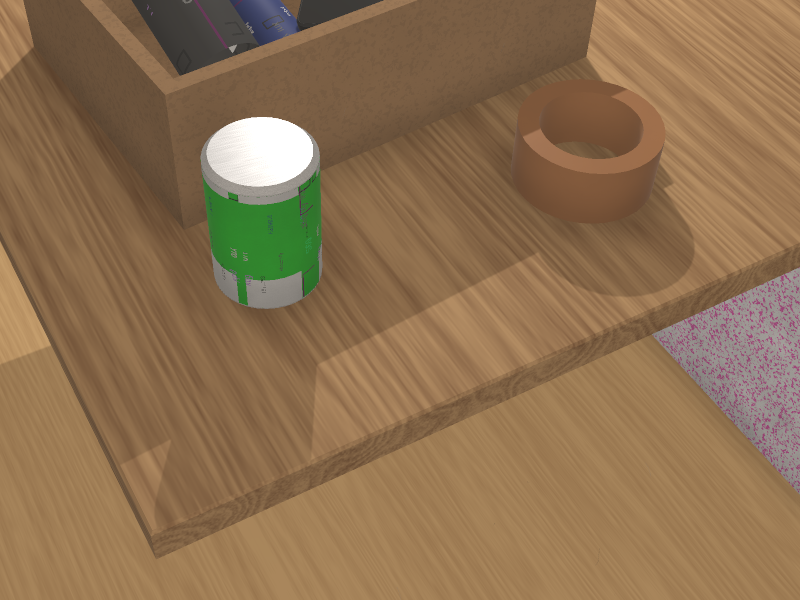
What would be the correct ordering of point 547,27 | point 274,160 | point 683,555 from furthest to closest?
point 683,555
point 547,27
point 274,160

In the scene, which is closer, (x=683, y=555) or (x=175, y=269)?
(x=175, y=269)

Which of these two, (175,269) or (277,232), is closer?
(277,232)

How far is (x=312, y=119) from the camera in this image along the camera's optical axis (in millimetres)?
852

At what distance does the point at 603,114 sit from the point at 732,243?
13.9 cm

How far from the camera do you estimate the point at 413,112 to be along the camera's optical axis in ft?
2.998

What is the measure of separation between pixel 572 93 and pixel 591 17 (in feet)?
0.376

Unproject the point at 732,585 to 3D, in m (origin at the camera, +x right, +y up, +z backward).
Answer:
(0.385, -0.331, -1.378)

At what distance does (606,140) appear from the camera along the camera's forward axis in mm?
917

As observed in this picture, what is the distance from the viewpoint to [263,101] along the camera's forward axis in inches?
31.98

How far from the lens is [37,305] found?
0.796m

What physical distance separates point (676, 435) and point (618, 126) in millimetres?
716

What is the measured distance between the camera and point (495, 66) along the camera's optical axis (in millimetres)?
937

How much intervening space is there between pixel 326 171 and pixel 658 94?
0.286 meters

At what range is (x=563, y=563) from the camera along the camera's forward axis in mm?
1390

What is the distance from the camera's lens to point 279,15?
0.909 metres

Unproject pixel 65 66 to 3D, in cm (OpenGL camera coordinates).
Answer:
(-26.1, 18.2, -92.9)
